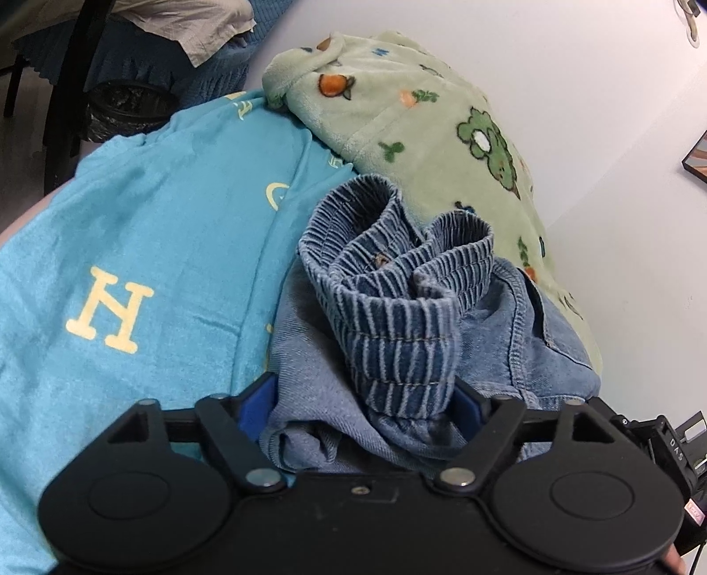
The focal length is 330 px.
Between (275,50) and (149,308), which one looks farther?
(275,50)

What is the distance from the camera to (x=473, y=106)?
53.9 centimetres

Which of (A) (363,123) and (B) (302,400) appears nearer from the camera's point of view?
(B) (302,400)

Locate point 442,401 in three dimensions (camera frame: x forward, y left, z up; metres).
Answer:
(0.123, -0.032, -0.039)

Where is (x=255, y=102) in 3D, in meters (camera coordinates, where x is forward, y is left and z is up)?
(0.405, 0.158, 0.298)

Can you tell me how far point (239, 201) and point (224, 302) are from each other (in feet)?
0.370

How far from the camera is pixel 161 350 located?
14.3 centimetres

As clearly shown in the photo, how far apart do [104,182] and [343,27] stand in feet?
3.240

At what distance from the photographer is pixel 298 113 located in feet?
1.403

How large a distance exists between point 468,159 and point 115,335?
1.779 ft

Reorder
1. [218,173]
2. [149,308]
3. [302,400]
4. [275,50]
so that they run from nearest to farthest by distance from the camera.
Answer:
[302,400]
[149,308]
[218,173]
[275,50]

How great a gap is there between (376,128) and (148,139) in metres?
0.323

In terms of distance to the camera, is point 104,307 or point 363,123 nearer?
point 104,307

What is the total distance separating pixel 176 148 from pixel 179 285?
0.500 ft

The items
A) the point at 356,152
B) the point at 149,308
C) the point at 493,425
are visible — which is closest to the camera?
the point at 493,425

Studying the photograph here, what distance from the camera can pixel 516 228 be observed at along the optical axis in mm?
534

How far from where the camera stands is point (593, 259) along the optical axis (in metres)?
0.917

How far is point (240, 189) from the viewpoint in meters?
0.267

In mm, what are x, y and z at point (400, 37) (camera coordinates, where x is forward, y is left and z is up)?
(693, -109, 743)

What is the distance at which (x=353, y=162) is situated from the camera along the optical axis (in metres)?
0.444

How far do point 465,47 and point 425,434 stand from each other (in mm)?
1129

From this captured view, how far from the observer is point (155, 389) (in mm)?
130

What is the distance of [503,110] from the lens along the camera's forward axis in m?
0.902
